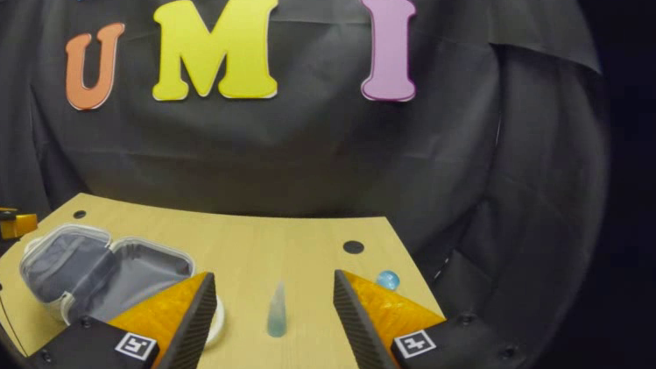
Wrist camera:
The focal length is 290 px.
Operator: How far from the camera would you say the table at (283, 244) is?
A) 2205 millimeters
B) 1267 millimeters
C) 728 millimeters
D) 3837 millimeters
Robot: C) 728 millimeters
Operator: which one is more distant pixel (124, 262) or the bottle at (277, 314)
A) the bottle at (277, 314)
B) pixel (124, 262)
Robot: B) pixel (124, 262)
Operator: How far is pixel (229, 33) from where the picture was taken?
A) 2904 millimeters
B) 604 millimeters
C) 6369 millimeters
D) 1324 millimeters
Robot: B) 604 millimeters
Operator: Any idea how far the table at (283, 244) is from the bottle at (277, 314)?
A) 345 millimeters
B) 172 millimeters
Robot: A) 345 millimeters
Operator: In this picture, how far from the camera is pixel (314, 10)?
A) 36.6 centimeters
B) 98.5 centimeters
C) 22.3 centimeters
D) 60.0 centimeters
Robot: D) 60.0 centimeters
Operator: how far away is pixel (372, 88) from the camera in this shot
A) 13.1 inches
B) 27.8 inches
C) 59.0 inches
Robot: B) 27.8 inches
